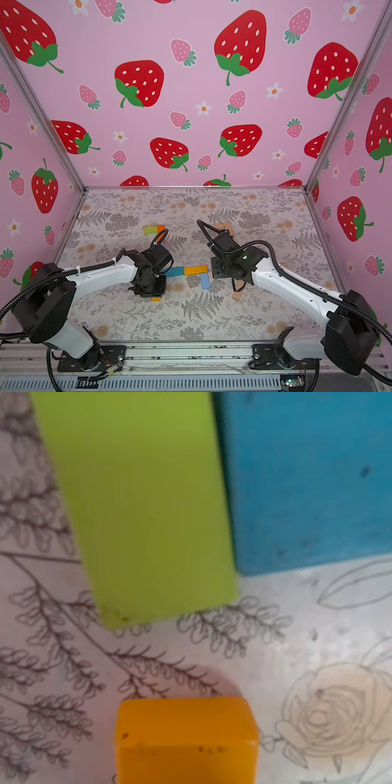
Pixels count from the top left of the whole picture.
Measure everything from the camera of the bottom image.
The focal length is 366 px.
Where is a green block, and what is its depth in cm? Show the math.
Pixel: (131, 460)
Edges: (51, 461), (215, 425)
Size in the image = √((215 - 51)² + (461 - 425)²) = 168 px
True size ≈ 2.3 cm
Depth = focal length · true size / size in the image = 366 · 2.3 / 168 = 5.0 cm
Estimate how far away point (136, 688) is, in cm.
7.9
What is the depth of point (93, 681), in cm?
7.8
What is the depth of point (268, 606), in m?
0.074
